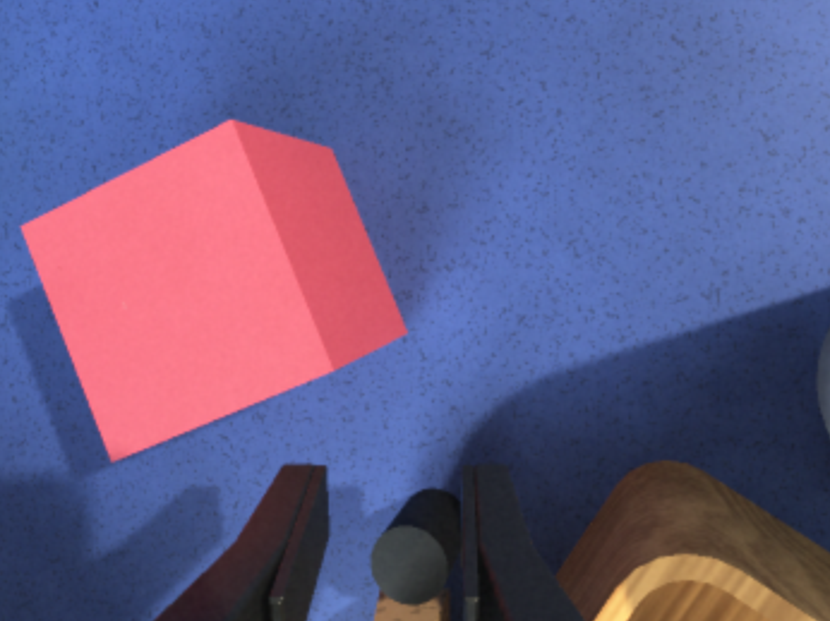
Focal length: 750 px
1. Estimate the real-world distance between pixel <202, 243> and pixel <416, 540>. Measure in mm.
71
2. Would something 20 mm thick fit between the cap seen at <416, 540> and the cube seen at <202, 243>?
yes
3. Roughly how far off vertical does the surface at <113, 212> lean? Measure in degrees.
90
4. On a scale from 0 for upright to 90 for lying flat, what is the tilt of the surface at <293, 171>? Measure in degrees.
0
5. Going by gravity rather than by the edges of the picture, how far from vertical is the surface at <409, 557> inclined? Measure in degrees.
90
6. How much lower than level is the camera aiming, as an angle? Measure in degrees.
74
